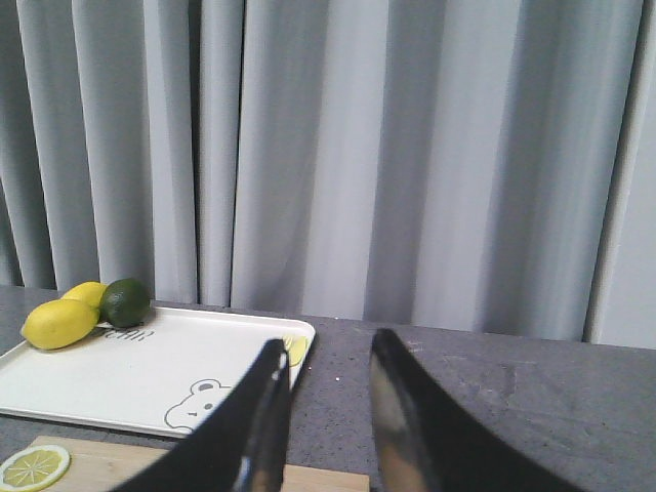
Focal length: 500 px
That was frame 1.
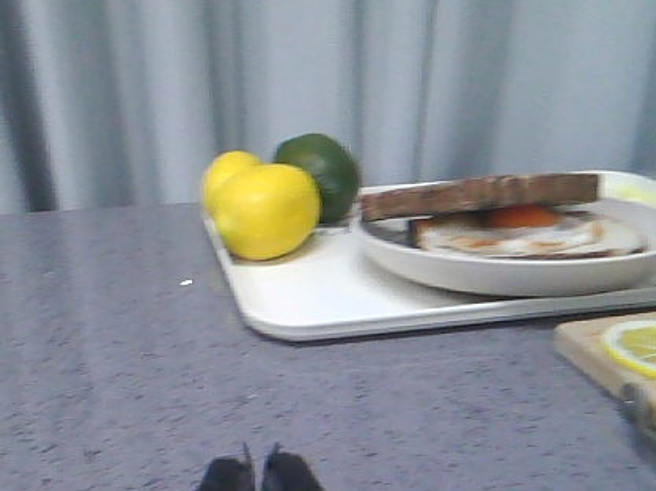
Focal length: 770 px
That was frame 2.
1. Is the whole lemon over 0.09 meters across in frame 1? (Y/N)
N
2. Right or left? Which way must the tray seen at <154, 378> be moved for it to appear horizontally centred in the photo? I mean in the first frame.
right
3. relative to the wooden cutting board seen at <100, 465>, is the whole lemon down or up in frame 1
up
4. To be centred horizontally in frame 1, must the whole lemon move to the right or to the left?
right
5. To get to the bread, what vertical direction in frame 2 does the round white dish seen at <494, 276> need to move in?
up
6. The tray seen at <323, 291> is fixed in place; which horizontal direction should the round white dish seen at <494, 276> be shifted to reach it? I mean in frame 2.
left
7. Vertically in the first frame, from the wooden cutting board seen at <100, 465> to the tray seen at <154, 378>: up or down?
up
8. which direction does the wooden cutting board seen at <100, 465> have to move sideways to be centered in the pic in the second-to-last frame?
right
